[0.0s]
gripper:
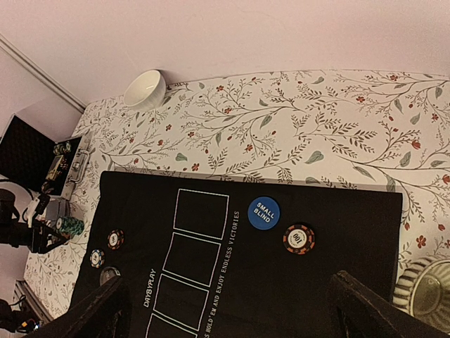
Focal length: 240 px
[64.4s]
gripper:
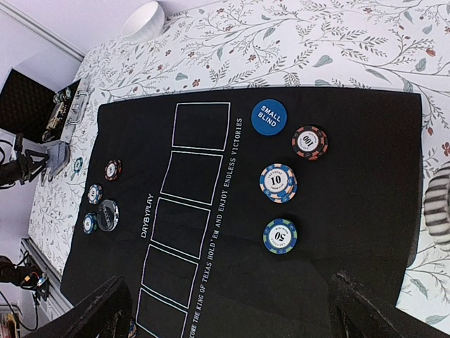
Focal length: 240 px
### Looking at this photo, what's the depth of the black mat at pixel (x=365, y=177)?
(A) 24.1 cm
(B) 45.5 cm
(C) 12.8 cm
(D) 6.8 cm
(A) 24.1 cm

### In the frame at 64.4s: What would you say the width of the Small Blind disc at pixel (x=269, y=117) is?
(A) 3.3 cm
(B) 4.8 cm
(B) 4.8 cm

